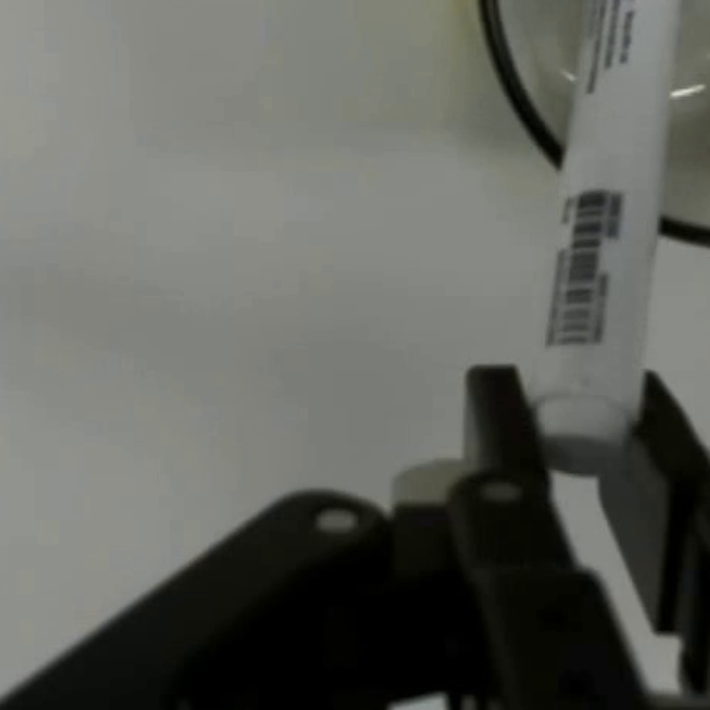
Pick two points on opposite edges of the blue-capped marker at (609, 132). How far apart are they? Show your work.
Actual size ~ 1.4 cm
Endpoints: (569, 129), (665, 138)
Size in the image = sqrt((665 - 569)**2 + (138 - 129)**2) = 96 px
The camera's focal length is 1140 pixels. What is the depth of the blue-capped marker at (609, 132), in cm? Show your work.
Depth = focal length * actual size / size in the image = 1140 * 1.4 / 96 = 16.6 cm
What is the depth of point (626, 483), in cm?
15.3
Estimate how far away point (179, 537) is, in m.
0.301
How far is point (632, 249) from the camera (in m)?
0.165
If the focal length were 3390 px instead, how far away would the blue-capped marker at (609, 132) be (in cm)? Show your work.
Depth = focal length * actual size / size in the image = 3390 * 1.4 / 96 = 49.4 cm
